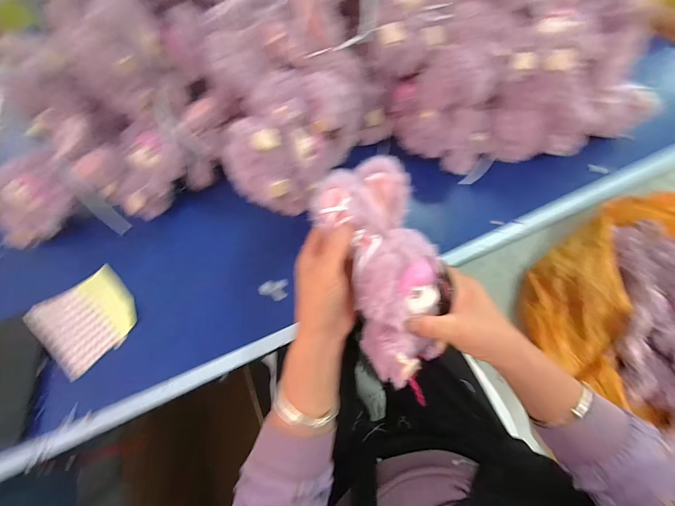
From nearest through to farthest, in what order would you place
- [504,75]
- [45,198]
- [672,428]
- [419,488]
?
[419,488] → [504,75] → [45,198] → [672,428]

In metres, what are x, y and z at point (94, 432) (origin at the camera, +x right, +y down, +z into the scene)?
(-0.283, 0.209, 0.333)

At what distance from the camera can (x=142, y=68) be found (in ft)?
1.316

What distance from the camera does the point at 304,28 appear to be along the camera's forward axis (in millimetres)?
379

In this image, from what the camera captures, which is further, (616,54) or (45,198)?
(45,198)

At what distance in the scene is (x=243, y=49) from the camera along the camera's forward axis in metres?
0.393

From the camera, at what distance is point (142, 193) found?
16.66 inches

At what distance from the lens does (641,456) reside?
0.255 meters

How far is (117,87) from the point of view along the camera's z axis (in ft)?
1.292

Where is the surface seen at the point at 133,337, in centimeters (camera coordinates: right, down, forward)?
(-27.5, 11.4, 38.5)

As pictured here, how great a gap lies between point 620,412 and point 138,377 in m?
0.535

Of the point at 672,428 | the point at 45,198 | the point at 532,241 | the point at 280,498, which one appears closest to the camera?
the point at 280,498

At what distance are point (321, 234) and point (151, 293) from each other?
11.71 inches

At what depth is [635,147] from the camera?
457 mm

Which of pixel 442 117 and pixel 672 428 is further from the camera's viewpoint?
pixel 672 428

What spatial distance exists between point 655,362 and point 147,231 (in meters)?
1.181

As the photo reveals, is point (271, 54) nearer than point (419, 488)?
No

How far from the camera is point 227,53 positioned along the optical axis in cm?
38.7

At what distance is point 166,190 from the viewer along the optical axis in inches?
17.52

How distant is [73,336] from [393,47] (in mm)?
593

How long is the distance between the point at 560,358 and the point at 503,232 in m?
0.568

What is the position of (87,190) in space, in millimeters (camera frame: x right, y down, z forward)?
(-381, -95, 436)

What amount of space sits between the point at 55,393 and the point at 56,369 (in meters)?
0.031
